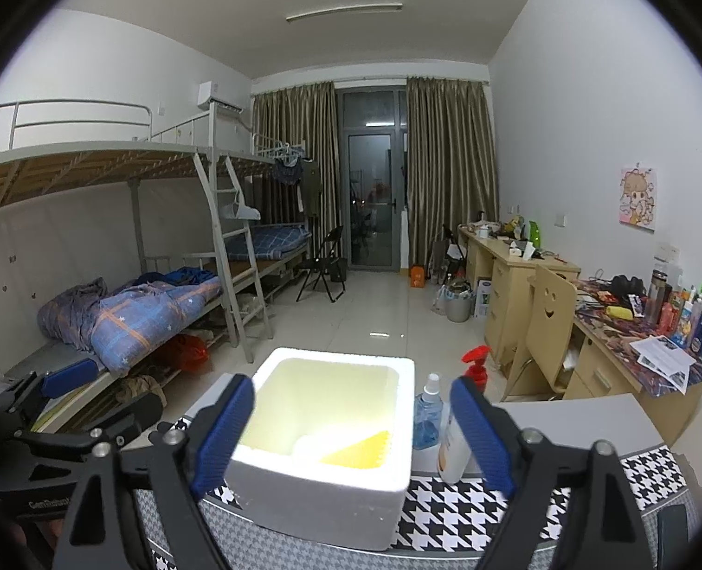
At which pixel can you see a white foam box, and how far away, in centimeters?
[324,505], 18.0 centimeters

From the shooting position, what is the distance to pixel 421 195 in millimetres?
3458

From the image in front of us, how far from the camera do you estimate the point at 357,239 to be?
4009 mm

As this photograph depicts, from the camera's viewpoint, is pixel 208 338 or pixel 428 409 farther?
pixel 208 338

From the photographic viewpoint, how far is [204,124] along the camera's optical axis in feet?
8.657

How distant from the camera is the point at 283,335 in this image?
7.540 ft

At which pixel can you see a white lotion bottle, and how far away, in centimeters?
(453, 445), 28.3 centimeters

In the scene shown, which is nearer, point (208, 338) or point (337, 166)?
point (208, 338)

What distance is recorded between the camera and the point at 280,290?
3358 millimetres

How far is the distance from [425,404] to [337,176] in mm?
3657

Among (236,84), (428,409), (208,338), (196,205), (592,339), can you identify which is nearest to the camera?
(428,409)

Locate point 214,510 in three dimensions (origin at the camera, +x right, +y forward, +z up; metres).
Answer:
(-0.179, 0.248, -0.287)

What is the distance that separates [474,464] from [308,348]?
185.8 cm

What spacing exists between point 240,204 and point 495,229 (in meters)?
2.341

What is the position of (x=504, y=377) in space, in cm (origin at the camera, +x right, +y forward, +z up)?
(101.9, 161.7, -60.1)

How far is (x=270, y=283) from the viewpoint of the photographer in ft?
10.344

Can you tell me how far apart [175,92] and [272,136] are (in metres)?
1.688

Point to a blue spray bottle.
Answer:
(427, 419)

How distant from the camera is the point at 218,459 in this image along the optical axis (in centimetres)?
7.6

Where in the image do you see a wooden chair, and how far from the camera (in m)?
(548, 324), 0.960 m

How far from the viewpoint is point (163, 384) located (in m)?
1.379
